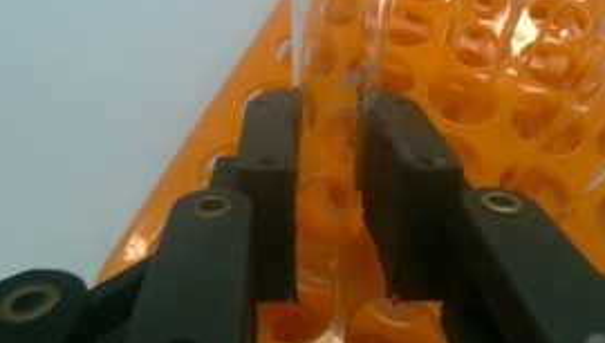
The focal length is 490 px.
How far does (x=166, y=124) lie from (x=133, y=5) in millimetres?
76

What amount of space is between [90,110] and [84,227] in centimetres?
5.1

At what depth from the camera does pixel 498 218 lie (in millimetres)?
71

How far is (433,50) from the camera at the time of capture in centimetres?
14.1

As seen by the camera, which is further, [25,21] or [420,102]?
[25,21]

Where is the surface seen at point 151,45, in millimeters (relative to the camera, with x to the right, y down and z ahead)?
(-67, -55, 209)

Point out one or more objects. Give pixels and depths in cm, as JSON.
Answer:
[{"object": "orange rack", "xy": [491, 59], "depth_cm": 14.0}]

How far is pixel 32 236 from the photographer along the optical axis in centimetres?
16.0

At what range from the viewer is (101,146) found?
17.9cm

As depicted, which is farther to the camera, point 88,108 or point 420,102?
point 88,108

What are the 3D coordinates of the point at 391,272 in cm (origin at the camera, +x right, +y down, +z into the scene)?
(1.5, 1.7, 8.3)

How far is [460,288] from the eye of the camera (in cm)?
7.7

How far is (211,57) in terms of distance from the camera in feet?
0.68

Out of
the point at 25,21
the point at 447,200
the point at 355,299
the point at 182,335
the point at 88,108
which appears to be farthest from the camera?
the point at 25,21

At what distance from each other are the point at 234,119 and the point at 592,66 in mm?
103

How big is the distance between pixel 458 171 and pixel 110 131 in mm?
146

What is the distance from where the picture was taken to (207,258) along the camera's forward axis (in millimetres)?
64

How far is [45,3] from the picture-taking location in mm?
223
